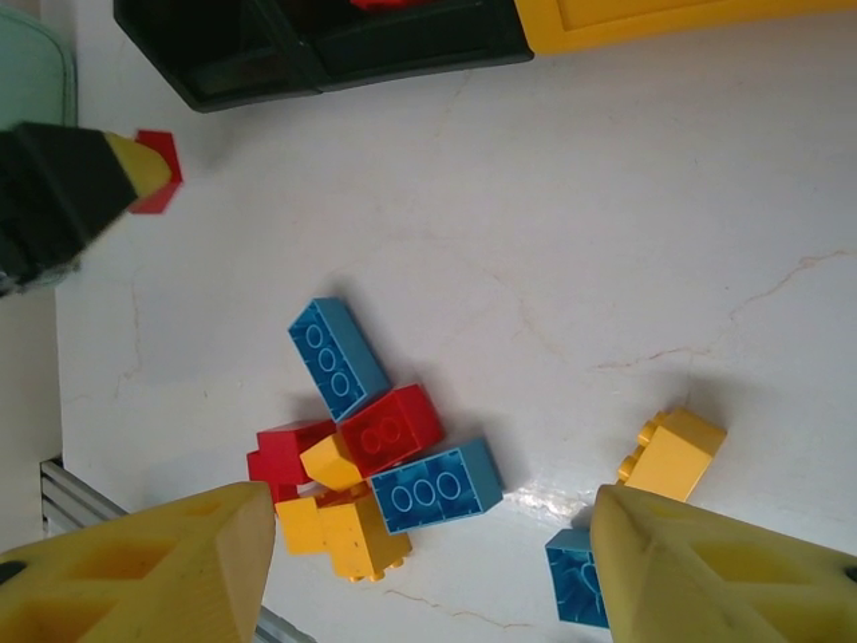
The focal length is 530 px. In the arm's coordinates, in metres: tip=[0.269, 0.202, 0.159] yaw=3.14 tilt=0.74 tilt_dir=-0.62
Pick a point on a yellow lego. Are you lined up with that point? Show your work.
Yellow lego: at (679, 442)
Spot straight below the gripper: (648, 387)
Offset right in the picture ≈ 0.019 m
Offset up in the picture ≈ -0.012 m
Picture right, in the arm's axes = (cos(yaw), sin(yaw)) = (cos(3.14), sin(3.14)) = (-1.000, 0.002)
Picture up, in the arm's axes = (-sin(yaw), cos(yaw)) = (-0.002, -1.000)
Move = offset right * picture right + offset up * picture up = 0.019 * (-1.000, 0.002) + (-0.012) * (-0.002, -1.000) = (-0.019, 0.012) m
Target = tip + move = (0.269, 0.202) + (-0.019, 0.012) = (0.250, 0.214) m
Length of the move = sqrt((-0.019)^2 + 0.012^2) = 0.022 m
Lined up (within 0.02 m)? 0.022 >= 0.02, so no
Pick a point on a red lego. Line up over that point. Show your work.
Red lego: at (399, 425)
Spot straight below the gripper: (648, 387)
Offset right in the picture ≈ -0.113 m
Offset up in the picture ≈ -0.029 m
Picture right, in the arm's axes = (cos(yaw), sin(yaw)) = (cos(3.14), sin(3.14)) = (-1.000, 0.002)
Picture up, in the arm's axes = (-sin(yaw), cos(yaw)) = (-0.002, -1.000)
Move = offset right * picture right + offset up * picture up = -0.113 * (-1.000, 0.002) + (-0.029) * (-0.002, -1.000) = (0.113, 0.029) m
Target = tip + move = (0.269, 0.202) + (0.113, 0.029) = (0.382, 0.231) m
Length of the move = sqrt(0.113^2 + 0.029^2) = 0.117 m
Lined up before the move (within 0.02 m)? 0.117 >= 0.02, so no
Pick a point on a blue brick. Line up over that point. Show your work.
Blue brick: at (350, 378)
Spot straight below the gripper: (648, 387)
Offset right in the picture ≈ -0.148 m
Offset up in the picture ≈ -0.009 m
Picture right, in the arm's axes = (cos(yaw), sin(yaw)) = (cos(3.14), sin(3.14)) = (-1.000, 0.002)
Picture up, in the arm's axes = (-sin(yaw), cos(yaw)) = (-0.002, -1.000)
Move = offset right * picture right + offset up * picture up = -0.148 * (-1.000, 0.002) + (-0.009) * (-0.002, -1.000) = (0.148, 0.009) m
Target = tip + move = (0.269, 0.202) + (0.148, 0.009) = (0.417, 0.211) m
Length of the move = sqrt(0.148^2 + 0.009^2) = 0.148 m
Lined up before the move (within 0.02 m)? 0.148 >= 0.02, so no
